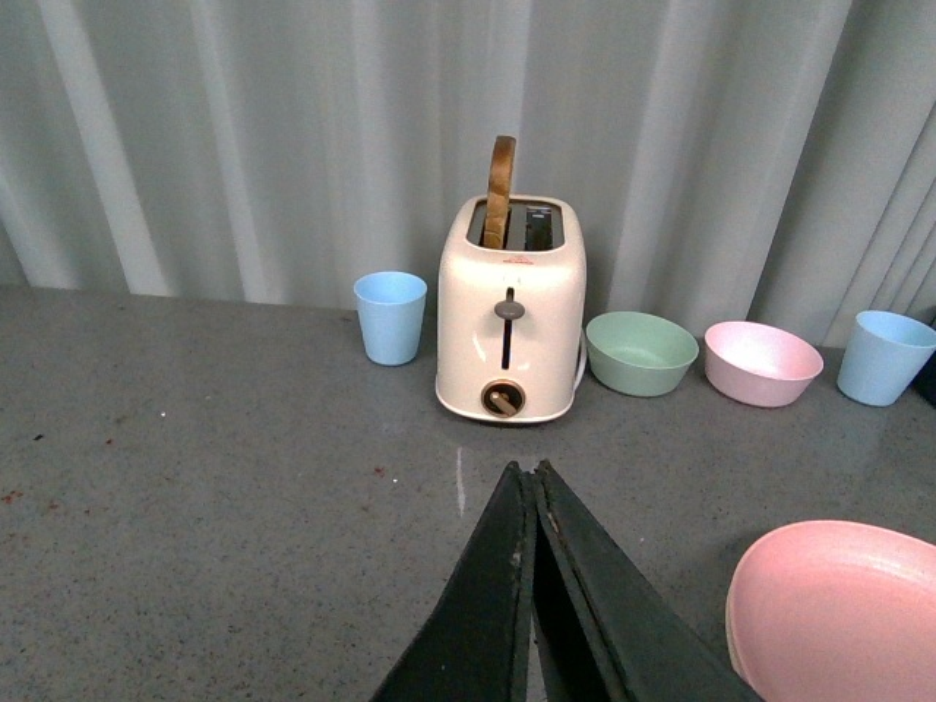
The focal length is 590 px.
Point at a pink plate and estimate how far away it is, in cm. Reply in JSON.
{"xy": [829, 614], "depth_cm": 38.2}
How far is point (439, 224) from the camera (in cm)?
71.2
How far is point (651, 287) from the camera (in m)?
0.719
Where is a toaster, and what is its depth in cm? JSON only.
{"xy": [512, 300], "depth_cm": 46.5}
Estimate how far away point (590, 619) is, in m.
0.065
